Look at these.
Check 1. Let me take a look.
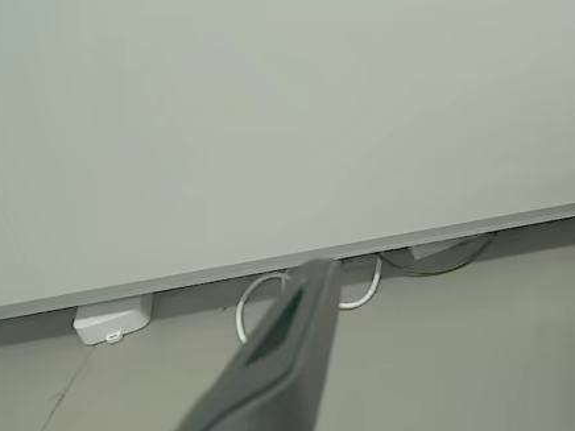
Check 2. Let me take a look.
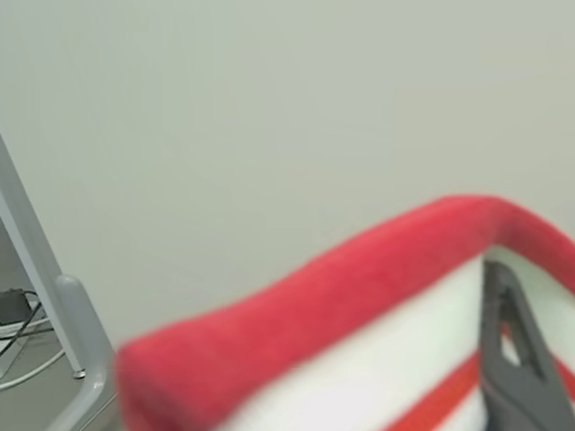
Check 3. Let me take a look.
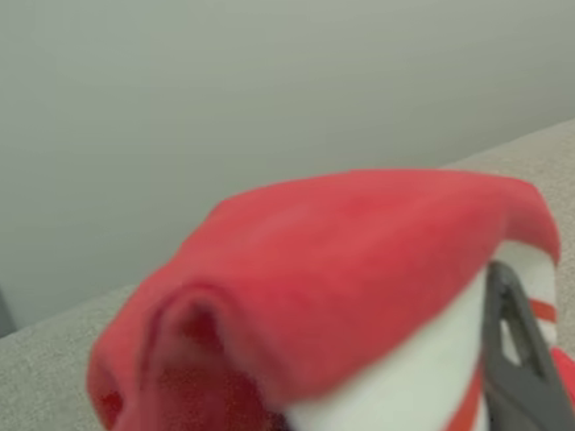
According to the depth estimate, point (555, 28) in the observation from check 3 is 875 mm from the camera.
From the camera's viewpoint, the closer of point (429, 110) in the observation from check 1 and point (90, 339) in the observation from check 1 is point (429, 110) in the observation from check 1.
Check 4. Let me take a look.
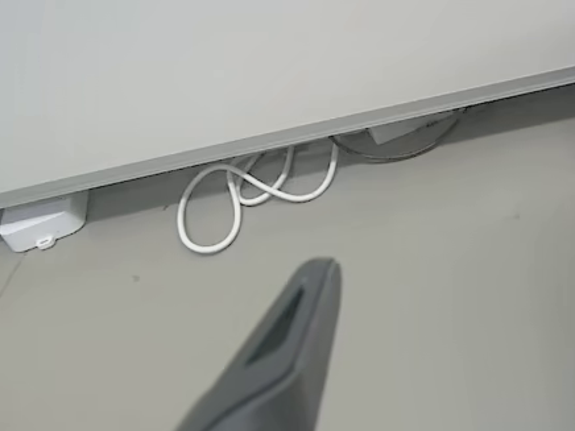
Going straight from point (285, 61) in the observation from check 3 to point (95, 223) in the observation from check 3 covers 239 mm.
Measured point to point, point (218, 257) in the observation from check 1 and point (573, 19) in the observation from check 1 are 518 mm apart.
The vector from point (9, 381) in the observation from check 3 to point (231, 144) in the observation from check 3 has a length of 402 mm.
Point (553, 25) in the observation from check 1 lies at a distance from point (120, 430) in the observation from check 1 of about 662 mm.
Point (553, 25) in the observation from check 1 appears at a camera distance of 635 mm.
